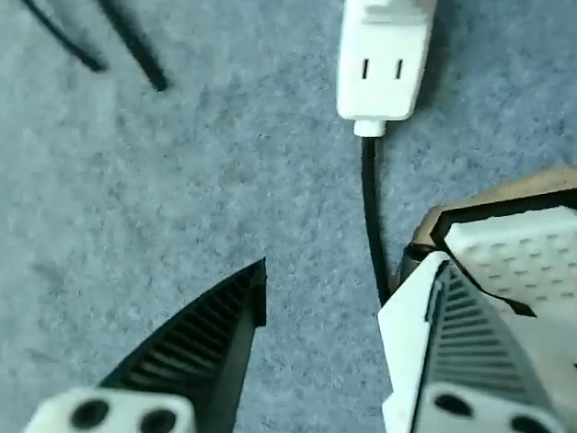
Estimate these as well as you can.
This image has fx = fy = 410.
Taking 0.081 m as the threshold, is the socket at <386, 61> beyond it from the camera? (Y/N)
Y
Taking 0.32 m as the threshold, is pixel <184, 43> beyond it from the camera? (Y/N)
N
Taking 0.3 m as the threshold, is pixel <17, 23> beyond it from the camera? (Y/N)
N
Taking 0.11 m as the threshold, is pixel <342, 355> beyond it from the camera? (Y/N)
Y
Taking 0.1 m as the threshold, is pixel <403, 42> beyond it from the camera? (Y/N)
Y
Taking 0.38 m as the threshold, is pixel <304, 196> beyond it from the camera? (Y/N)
N
